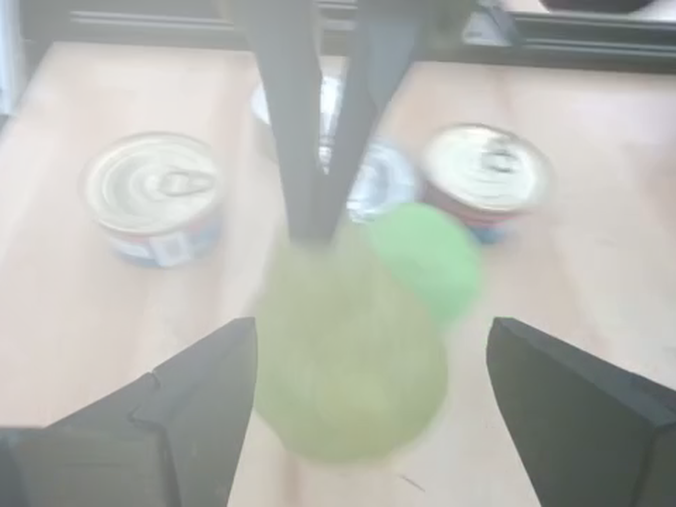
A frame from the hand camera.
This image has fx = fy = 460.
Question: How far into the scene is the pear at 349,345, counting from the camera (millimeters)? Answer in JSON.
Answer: {"answer_mm": 140}

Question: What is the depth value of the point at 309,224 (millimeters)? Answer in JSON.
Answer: {"answer_mm": 121}

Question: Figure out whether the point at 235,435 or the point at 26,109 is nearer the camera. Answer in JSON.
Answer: {"answer": "point at 235,435"}

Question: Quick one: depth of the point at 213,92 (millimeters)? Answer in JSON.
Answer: {"answer_mm": 399}

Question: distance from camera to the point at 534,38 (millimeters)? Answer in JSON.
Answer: {"answer_mm": 468}

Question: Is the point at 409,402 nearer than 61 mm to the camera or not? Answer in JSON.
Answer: {"answer": false}

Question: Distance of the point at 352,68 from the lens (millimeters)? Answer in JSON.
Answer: {"answer_mm": 110}

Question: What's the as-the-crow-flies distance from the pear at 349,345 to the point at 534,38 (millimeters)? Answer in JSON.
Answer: {"answer_mm": 456}

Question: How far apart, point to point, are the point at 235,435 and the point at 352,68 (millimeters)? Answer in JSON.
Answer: {"answer_mm": 87}

